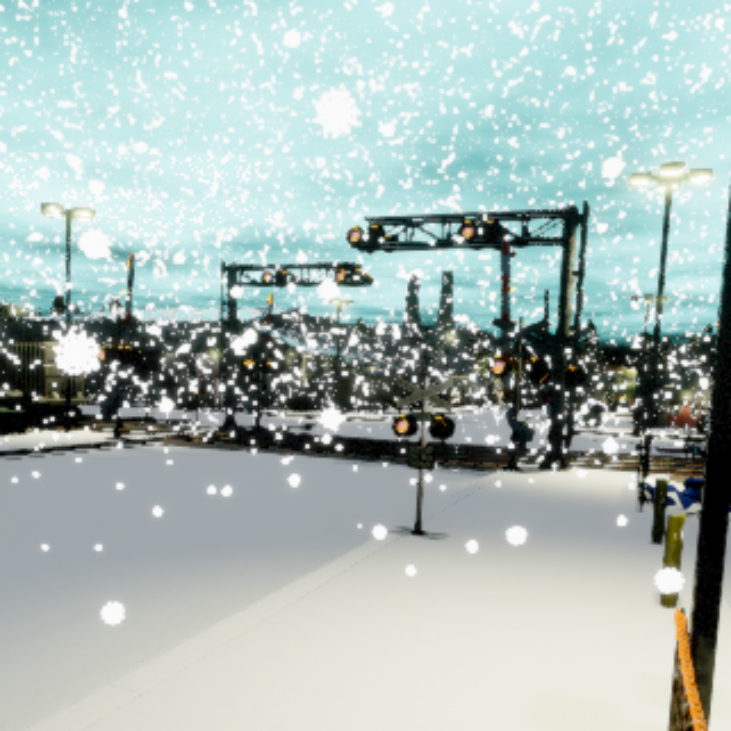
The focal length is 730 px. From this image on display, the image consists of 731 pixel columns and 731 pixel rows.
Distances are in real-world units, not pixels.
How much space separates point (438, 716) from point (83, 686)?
3.33 meters

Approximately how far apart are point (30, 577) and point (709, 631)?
876 cm

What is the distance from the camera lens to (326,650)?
6933mm

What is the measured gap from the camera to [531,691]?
6174mm

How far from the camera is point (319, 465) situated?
2580 centimetres

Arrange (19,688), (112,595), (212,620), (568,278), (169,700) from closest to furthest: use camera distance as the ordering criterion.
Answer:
1. (169,700)
2. (19,688)
3. (212,620)
4. (112,595)
5. (568,278)

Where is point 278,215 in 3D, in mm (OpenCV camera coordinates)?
(-1448, -2352, 12403)

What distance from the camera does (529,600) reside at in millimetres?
9056

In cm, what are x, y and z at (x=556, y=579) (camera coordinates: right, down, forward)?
(273, 313, 1019)

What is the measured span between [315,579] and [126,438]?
2257cm

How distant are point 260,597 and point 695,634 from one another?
5564 mm

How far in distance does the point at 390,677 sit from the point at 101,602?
4.50 meters

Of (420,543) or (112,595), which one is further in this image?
(420,543)

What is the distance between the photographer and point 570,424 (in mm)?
24836

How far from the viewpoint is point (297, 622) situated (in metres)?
7.71

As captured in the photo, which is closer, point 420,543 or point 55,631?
point 55,631

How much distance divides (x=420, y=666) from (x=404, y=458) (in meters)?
21.9

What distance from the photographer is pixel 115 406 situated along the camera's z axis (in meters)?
30.0

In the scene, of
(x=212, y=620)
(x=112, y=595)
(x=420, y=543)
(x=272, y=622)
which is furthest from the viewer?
(x=420, y=543)

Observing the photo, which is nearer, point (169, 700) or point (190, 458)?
point (169, 700)

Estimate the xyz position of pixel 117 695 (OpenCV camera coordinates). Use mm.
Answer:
(-2040, 2731, 5605)

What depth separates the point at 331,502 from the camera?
58.4ft

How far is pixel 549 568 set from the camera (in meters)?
10.8
